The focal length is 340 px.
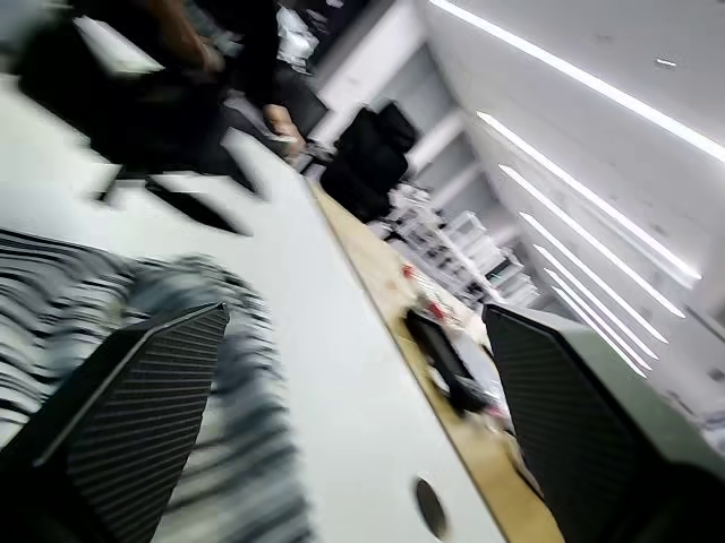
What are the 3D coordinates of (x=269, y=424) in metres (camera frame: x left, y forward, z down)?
(0.055, 0.210, 0.081)

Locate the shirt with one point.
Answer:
[78,283]

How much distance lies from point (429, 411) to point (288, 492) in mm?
277

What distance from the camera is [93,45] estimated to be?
6.58 inches

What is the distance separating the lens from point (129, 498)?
6.2 centimetres

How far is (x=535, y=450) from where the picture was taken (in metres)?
0.075

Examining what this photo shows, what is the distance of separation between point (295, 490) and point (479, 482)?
1.034 ft

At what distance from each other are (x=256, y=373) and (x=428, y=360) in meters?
0.398

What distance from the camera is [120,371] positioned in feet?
0.195

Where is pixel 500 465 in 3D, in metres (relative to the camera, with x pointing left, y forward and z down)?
(-0.210, 0.516, 0.260)

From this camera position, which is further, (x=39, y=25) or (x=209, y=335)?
(x=39, y=25)

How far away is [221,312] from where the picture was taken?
0.311 feet

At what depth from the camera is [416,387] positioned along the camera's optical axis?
17.71 inches

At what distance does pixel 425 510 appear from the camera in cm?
29.5

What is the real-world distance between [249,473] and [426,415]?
0.917 ft

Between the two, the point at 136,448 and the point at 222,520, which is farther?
the point at 222,520

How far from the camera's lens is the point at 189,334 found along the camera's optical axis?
8.0 centimetres

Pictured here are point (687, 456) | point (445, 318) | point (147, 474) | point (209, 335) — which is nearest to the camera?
point (687, 456)
